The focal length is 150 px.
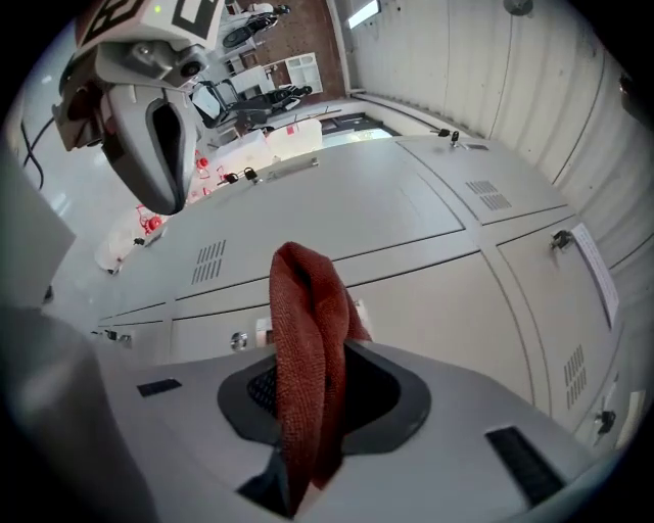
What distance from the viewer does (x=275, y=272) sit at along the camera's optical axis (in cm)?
10.7

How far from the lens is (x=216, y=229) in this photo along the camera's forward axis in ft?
0.787

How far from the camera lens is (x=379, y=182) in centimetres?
20.9

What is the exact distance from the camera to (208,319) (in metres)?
0.157

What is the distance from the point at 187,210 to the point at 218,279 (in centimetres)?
31.5

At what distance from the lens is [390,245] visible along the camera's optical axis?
156mm

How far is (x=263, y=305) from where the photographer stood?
15.3 centimetres

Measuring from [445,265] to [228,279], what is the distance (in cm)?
25.0

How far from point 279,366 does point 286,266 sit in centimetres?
6.7

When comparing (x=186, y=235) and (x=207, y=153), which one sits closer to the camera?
(x=186, y=235)

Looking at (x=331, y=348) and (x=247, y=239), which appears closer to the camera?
(x=331, y=348)

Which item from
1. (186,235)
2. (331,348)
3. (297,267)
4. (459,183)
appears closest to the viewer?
(331,348)

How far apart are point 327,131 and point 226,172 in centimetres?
229.1

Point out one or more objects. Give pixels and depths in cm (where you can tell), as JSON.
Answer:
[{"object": "locker doors", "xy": [428, 215], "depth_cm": 16.5}, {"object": "cloth", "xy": [306, 346]}]

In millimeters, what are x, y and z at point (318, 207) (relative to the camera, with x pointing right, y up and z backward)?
(-12, 74, -205)

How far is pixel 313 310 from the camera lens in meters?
0.096

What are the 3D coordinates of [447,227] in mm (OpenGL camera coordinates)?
(141, 40, -152)

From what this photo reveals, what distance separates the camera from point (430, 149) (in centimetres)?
24.3
